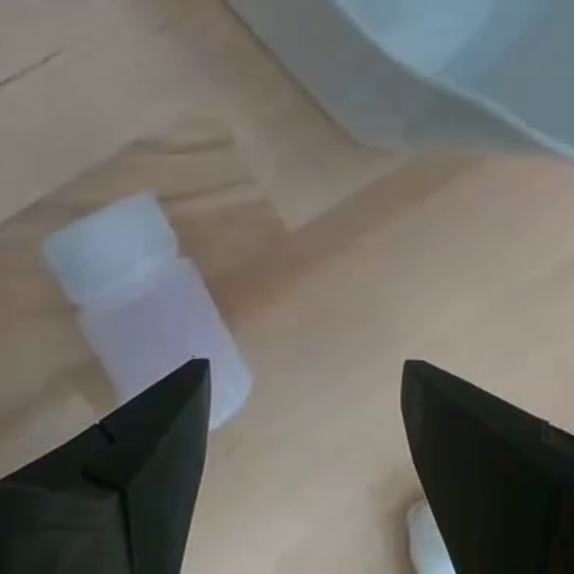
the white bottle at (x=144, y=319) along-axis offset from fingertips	3.7 centimetres
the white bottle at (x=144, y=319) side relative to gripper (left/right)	Left
